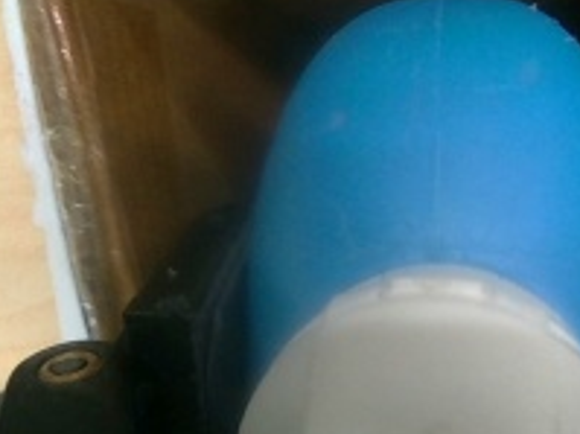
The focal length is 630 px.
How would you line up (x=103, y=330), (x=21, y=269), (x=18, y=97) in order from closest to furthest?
(x=103, y=330) < (x=18, y=97) < (x=21, y=269)

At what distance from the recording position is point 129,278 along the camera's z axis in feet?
0.27

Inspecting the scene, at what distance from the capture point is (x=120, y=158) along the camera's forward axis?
0.10 meters

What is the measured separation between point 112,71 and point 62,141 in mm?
14

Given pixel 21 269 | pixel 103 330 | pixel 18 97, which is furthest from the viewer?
pixel 21 269

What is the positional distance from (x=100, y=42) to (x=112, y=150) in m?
0.01

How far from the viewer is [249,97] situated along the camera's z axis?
5.30 inches

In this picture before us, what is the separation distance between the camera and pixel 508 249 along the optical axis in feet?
0.20

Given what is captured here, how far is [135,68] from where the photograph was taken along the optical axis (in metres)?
0.10

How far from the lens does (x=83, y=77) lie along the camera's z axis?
0.09 metres

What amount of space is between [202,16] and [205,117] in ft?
0.07

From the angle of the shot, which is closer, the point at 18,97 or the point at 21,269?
the point at 18,97

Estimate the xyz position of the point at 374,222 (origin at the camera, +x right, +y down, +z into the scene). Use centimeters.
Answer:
(0.9, 0.1, 6.7)

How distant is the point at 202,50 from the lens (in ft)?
0.40

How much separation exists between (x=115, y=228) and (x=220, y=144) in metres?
0.04

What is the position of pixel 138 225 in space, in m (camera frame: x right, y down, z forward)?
(-0.019, 0.001, 0.085)

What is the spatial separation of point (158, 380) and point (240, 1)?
0.277 ft

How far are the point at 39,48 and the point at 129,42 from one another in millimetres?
18

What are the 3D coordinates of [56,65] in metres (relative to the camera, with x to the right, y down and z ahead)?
(-0.030, -0.020, 0.087)

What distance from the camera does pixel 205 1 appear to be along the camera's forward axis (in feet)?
0.36

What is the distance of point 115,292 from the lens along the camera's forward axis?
81mm
